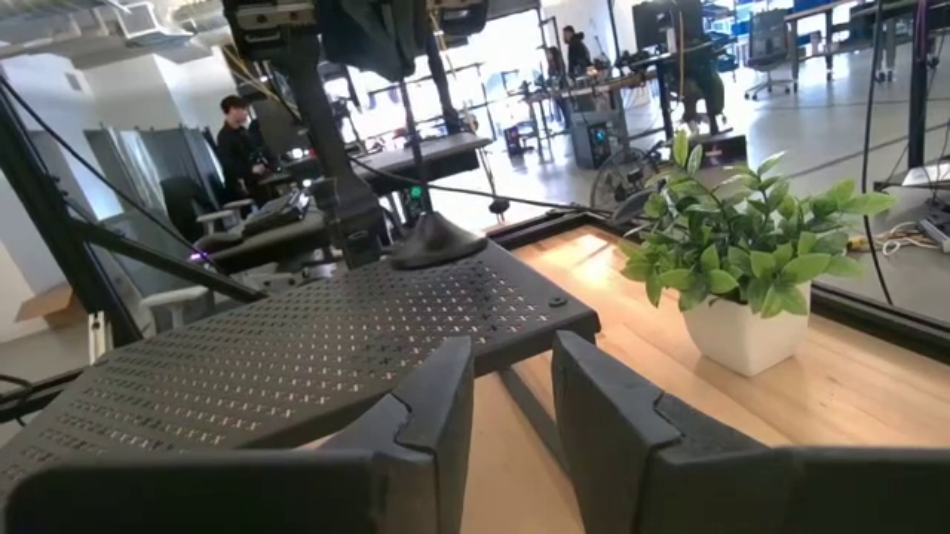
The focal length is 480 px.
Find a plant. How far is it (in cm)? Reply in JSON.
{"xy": [739, 245], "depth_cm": 32.6}
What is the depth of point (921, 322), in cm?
35.0
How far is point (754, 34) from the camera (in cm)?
466.3
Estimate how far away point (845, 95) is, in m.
4.662
